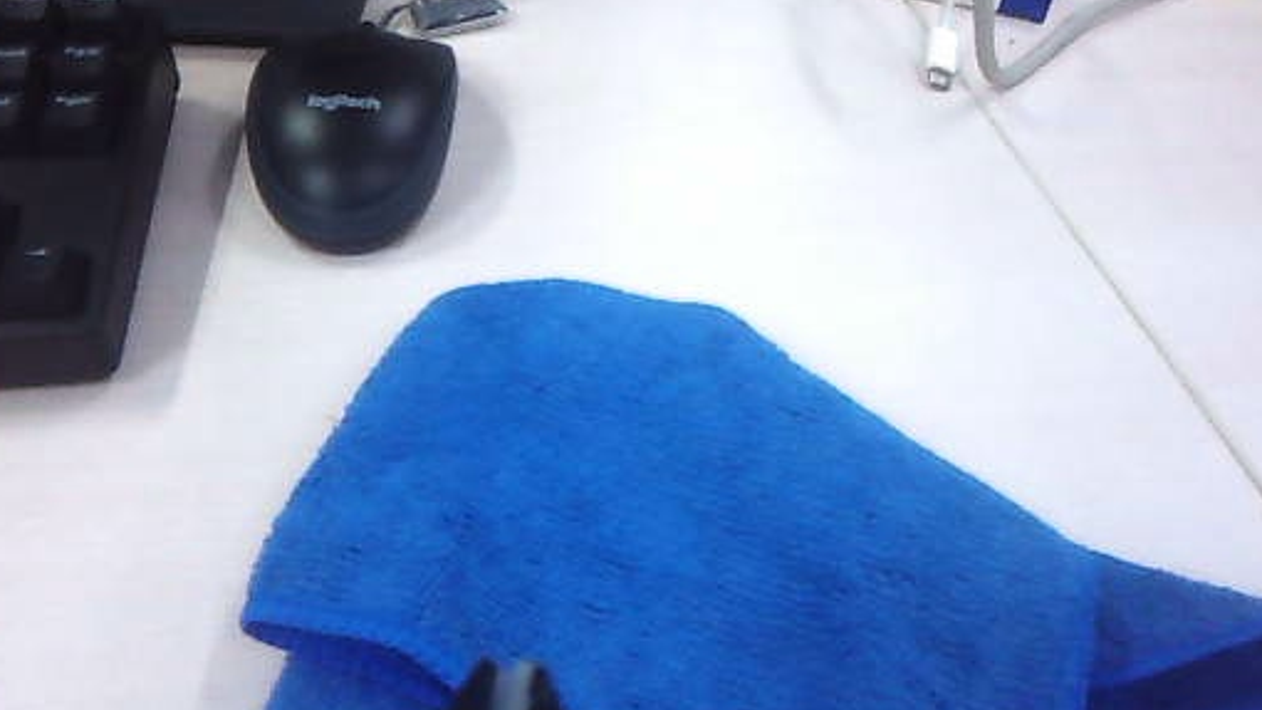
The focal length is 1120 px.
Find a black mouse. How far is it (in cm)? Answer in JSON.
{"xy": [347, 107], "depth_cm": 32.4}
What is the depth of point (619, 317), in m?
0.265
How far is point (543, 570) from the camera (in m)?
0.224
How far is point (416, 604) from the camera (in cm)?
21.2
